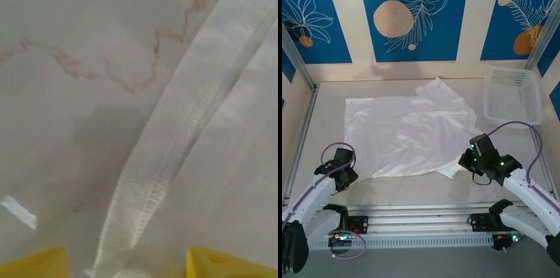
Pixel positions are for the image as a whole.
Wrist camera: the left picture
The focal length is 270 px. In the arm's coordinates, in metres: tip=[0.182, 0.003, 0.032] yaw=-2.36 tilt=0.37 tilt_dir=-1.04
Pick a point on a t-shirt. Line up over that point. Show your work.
T-shirt: pixel (250, 169)
Where the gripper would land: (122, 241)
Gap right in the image ~ 0.054 m
Gap up in the image ~ 0.028 m
Image right, in the arm's axes = (cos(yaw), sin(yaw)) = (cos(-2.36), sin(-2.36)) = (-0.710, -0.704)
Image up, in the arm's axes = (-sin(yaw), cos(yaw)) = (0.704, -0.710)
Move = gap right * image right + gap up * image up = 0.054 * (-0.710, -0.704) + 0.028 * (0.704, -0.710) = (-0.019, -0.058) m
Goal = tip + move = (0.182, 0.003) + (-0.019, -0.058) = (0.163, -0.055) m
Length of the move = sqrt((-0.019)**2 + (-0.058)**2) = 0.061 m
Lined up before moving (within 0.02 m)? 0.061 >= 0.02, so no
